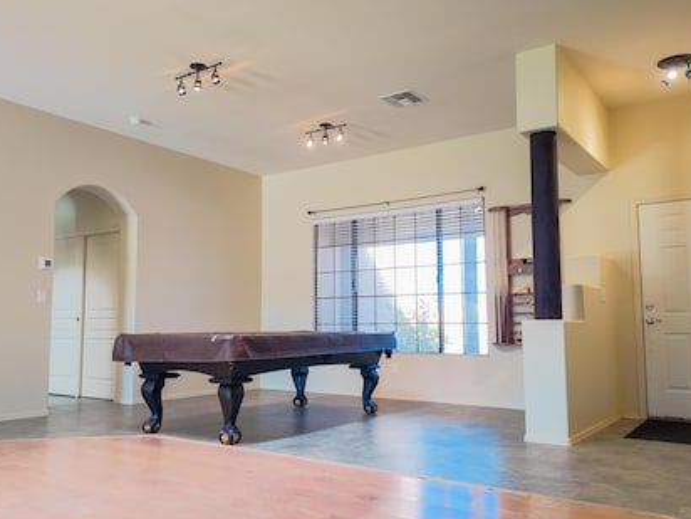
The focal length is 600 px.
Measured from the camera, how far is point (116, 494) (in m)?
2.87

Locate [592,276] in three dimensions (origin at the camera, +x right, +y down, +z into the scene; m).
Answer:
(2.14, 0.15, 5.35)

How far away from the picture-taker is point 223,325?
7648 mm

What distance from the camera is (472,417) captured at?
556 centimetres

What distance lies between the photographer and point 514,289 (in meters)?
6.29

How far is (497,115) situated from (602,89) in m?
0.97

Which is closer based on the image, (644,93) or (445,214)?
(644,93)

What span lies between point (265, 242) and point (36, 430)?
4.26 metres

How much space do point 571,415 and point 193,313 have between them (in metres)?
4.51

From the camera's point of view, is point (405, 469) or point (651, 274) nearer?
point (405, 469)

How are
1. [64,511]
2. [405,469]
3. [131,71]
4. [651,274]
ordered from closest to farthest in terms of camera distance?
[64,511] < [405,469] < [131,71] < [651,274]

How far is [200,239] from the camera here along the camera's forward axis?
738 centimetres

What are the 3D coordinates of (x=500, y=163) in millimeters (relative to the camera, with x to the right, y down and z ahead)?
(1647, -1017, 6551)

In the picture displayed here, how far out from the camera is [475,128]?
6476 mm

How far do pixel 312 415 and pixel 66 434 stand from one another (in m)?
2.15

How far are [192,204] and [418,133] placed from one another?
2850 millimetres

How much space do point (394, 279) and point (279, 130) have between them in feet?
7.33

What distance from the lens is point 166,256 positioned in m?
6.92

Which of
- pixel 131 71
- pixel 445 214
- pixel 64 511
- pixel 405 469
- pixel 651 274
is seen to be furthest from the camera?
pixel 445 214

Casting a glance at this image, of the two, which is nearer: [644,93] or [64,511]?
[64,511]

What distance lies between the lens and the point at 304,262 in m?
7.97

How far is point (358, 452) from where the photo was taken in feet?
12.9

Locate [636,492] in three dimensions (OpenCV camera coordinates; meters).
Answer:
(1.44, 1.16, 3.05)
